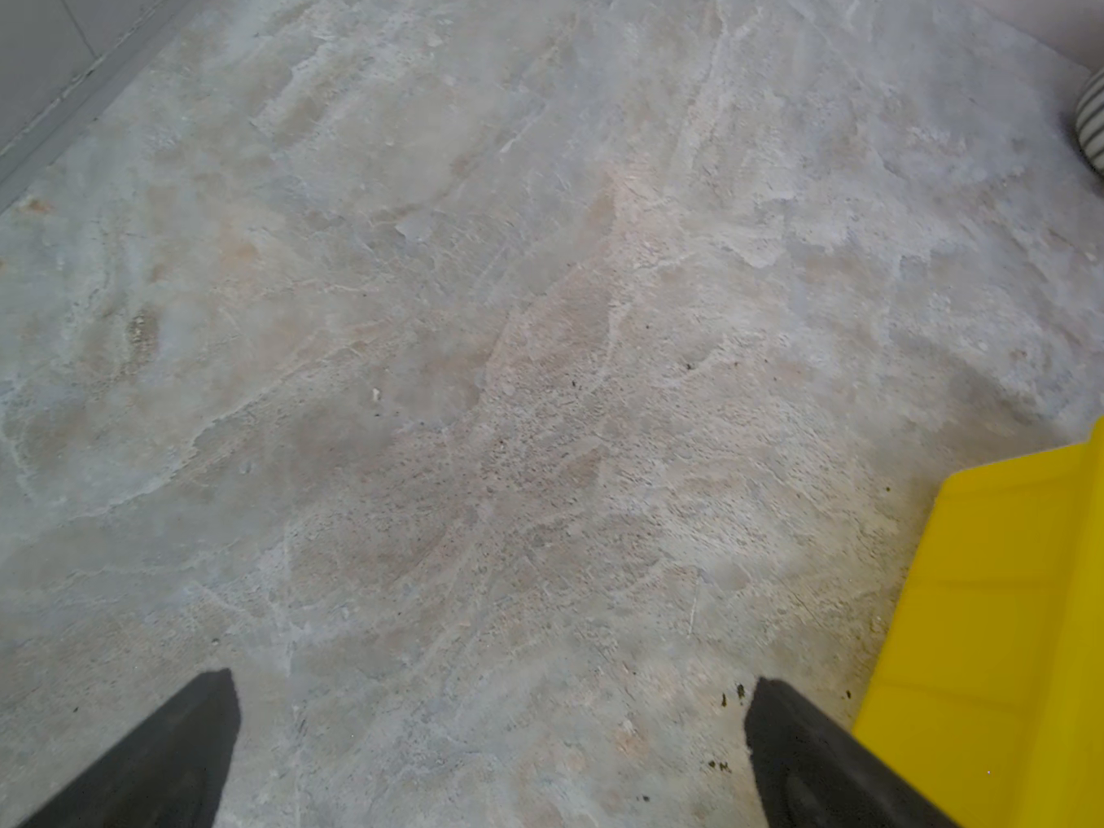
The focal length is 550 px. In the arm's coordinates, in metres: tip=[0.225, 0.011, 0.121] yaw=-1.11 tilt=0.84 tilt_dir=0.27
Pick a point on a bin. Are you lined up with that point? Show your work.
Bin: pixel (1093, 626)
Spot straight below the gripper: (447, 622)
Error right in the picture ≈ 0.203 m
Error up in the picture ≈ -0.002 m
Picture right, in the arm's axes = (cos(yaw), sin(yaw)) = (cos(-1.11), sin(-1.11)) = (0.445, -0.896)
Picture up, in the arm's axes = (-sin(yaw), cos(yaw)) = (0.896, 0.445)
Move = error right · picture right + error up · picture up = 0.203 · (0.445, -0.896) + (-0.002) · (0.896, 0.445) = (0.089, -0.183) m
New position = tip + move = (0.225, 0.011) + (0.089, -0.183) = (0.314, -0.172) m
Distance to move = √(0.089² + (-0.183)²) = 0.203 m
Lined up (within 0.02 m)? 0.203 ≥ 0.02, so no
